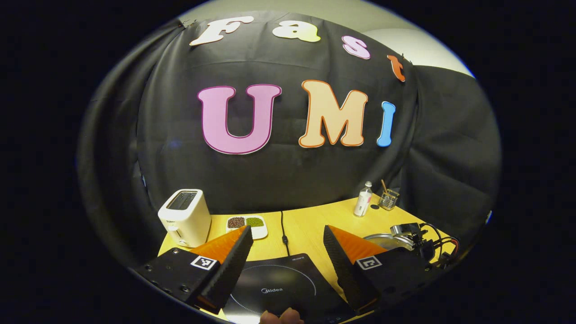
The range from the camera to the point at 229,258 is 0.076 meters.
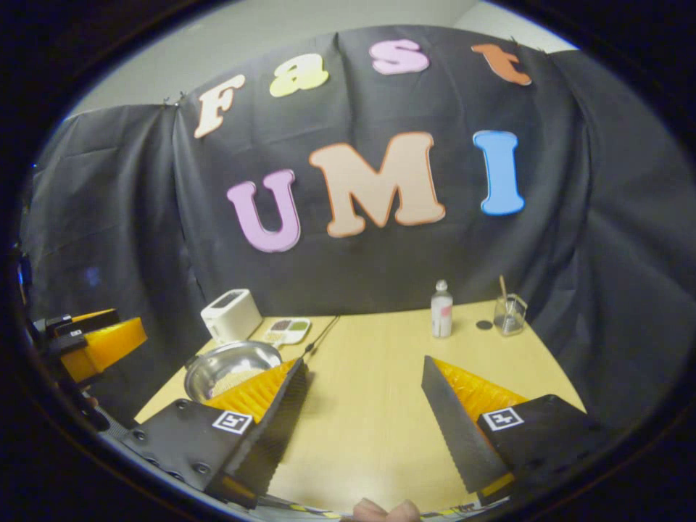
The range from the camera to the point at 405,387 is 0.468 meters.
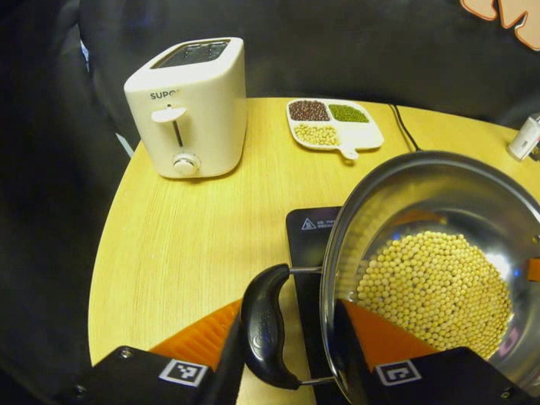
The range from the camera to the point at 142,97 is 0.204 meters.
